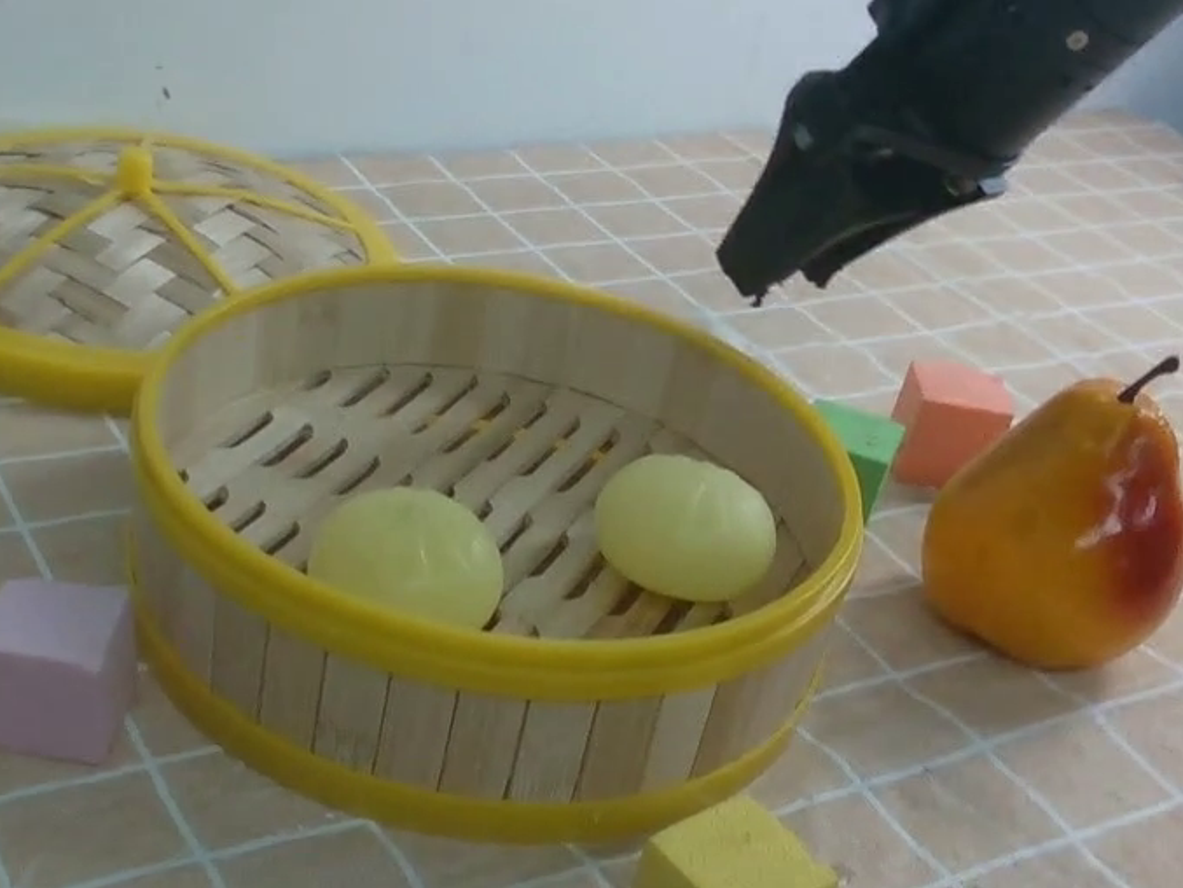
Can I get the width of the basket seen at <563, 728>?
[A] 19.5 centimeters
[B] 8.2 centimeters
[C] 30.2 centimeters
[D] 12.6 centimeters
A
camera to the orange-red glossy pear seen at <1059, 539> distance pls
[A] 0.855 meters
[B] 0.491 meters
B
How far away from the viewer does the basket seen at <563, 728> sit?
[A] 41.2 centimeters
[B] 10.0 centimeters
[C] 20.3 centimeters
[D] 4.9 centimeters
A
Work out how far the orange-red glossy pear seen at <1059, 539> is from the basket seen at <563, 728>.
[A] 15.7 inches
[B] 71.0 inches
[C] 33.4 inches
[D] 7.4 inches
D
